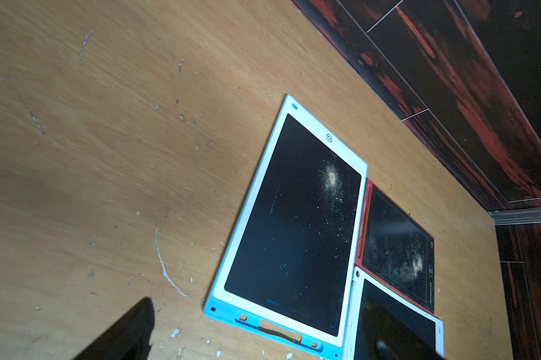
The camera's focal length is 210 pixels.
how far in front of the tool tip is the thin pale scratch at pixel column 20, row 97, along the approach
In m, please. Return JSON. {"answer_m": 0.115}
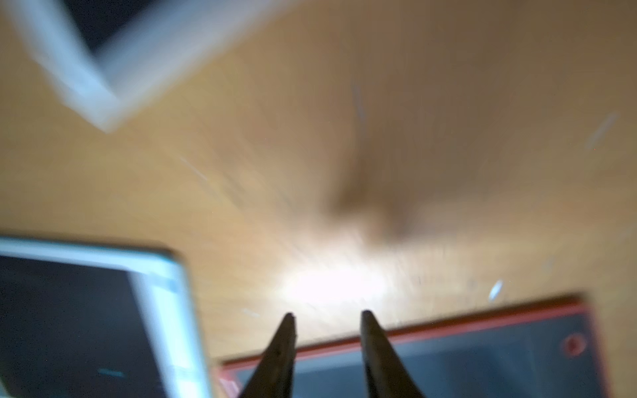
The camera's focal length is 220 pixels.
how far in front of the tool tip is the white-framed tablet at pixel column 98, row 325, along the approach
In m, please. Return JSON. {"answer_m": 0.051}
